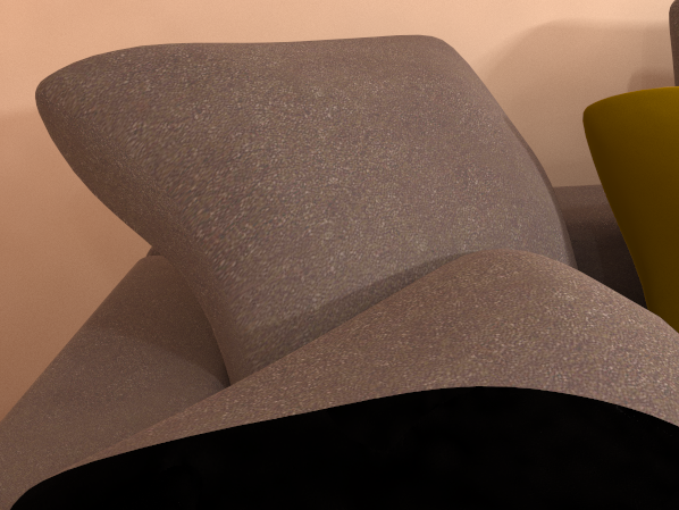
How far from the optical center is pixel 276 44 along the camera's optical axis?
4.57ft

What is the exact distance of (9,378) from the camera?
2.30 meters

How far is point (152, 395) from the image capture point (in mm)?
1145

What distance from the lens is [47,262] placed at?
2.19 meters

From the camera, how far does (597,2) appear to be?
6.22 ft

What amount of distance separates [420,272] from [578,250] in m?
0.49

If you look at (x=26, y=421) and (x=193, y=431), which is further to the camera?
(x=26, y=421)

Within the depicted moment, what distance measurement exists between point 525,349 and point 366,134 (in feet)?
1.45

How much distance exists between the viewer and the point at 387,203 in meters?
1.20

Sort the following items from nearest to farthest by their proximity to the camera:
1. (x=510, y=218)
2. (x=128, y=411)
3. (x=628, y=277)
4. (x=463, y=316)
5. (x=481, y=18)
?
(x=463, y=316) → (x=128, y=411) → (x=510, y=218) → (x=628, y=277) → (x=481, y=18)

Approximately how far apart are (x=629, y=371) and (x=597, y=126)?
612 millimetres

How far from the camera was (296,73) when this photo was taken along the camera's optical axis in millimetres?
1279

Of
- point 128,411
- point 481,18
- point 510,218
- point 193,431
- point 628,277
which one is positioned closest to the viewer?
point 193,431

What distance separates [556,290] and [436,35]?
107 cm

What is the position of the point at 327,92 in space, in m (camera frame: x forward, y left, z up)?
(1.26, 0.01, 0.20)

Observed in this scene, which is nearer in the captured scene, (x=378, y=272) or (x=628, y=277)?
(x=378, y=272)

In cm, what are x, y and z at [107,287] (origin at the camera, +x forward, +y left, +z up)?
(220, 50, -7)

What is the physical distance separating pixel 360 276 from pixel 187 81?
0.31m

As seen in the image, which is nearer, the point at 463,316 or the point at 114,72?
the point at 463,316

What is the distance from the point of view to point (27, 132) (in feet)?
6.88

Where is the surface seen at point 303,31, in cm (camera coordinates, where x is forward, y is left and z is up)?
(197, 7, 44)

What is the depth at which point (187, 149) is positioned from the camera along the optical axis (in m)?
1.18

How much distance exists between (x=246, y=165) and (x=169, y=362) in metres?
0.26
